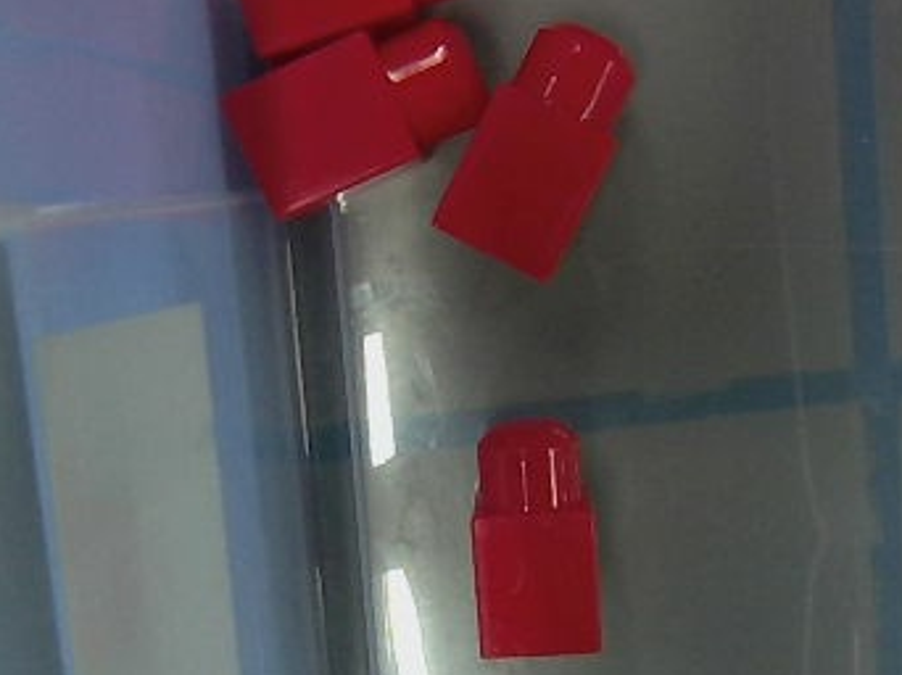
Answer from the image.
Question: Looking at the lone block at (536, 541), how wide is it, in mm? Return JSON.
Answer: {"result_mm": 31}

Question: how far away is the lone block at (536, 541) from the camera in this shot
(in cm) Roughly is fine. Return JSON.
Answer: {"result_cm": 30}

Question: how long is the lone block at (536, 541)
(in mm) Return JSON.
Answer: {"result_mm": 58}

